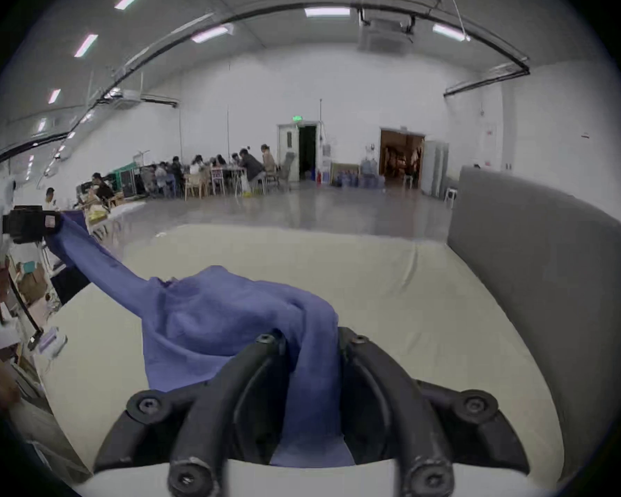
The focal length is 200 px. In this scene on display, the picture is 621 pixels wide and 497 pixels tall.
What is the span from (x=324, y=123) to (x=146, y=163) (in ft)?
28.191

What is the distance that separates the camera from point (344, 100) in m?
5.310

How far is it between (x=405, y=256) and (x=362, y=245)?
9.81 inches

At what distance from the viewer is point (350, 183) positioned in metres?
5.894

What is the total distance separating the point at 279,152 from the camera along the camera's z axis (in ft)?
21.078

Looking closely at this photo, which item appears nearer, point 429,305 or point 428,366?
point 428,366

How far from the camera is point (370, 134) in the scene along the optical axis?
5710mm

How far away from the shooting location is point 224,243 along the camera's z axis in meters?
1.087

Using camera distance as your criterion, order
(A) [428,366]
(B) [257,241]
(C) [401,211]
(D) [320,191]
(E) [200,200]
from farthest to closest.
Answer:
(D) [320,191] > (E) [200,200] > (C) [401,211] > (B) [257,241] > (A) [428,366]

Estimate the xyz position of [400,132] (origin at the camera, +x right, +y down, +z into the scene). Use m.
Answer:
(3.112, -3.987, 5.650)

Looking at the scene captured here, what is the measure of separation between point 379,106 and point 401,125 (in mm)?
985

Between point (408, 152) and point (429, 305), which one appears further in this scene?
point (408, 152)

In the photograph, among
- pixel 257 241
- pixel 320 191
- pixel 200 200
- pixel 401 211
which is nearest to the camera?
pixel 257 241

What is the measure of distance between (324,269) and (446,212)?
4.566 metres

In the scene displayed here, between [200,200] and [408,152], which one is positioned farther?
[408,152]

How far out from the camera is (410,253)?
0.993m

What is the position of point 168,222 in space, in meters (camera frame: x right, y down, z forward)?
(-2.697, -0.482, 3.113)

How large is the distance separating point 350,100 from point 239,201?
4941 mm

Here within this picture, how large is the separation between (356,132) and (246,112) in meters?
3.958

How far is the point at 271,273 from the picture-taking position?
2.717 ft

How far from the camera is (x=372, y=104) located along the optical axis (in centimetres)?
521.2

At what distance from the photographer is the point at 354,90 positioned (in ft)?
16.661

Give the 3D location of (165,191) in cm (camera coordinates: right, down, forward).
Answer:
(-454.4, -174.6, 497.6)
